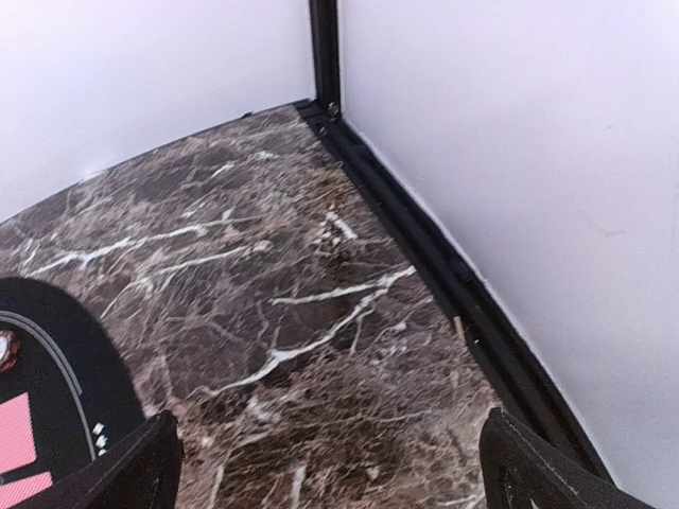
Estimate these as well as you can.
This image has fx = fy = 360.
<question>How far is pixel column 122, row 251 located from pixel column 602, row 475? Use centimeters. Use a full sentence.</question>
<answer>Pixel column 122, row 251 and pixel column 602, row 475 sit about 46.9 centimeters from each other.</answer>
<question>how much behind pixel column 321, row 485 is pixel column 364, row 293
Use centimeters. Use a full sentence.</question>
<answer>How much farther pixel column 364, row 293 is than pixel column 321, row 485 from the camera: 8.3 centimeters.</answer>
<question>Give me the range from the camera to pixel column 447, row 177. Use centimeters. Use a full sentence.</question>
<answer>The scene depth at pixel column 447, row 177 is 32.5 centimeters.</answer>
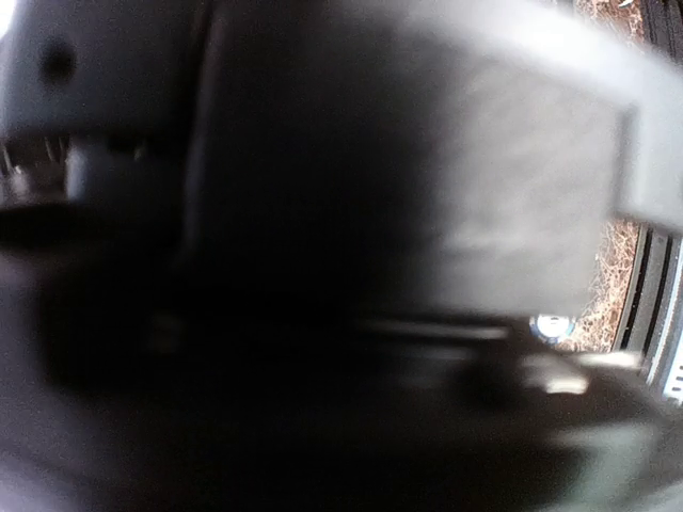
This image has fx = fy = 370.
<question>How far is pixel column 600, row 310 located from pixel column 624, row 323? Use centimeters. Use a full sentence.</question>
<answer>Pixel column 600, row 310 and pixel column 624, row 323 sit about 3.2 centimeters from each other.</answer>
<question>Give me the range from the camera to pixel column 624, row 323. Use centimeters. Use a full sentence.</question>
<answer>The scene depth at pixel column 624, row 323 is 24.0 centimeters.</answer>
